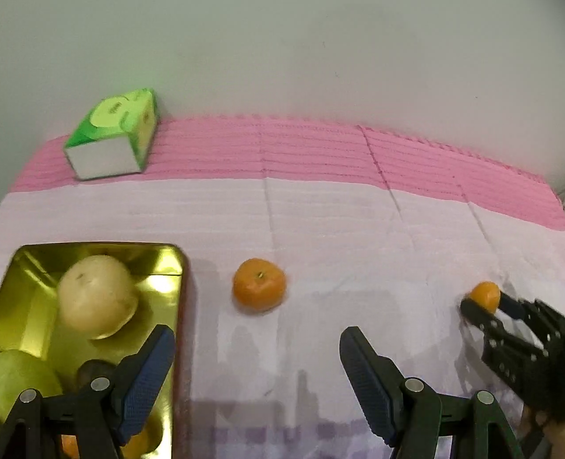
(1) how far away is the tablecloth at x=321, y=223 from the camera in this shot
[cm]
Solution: 27.6 centimeters.
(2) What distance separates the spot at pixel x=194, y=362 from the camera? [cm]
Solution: 17.5 centimeters.
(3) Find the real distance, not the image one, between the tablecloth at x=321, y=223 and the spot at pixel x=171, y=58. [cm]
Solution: 30.3 centimeters.
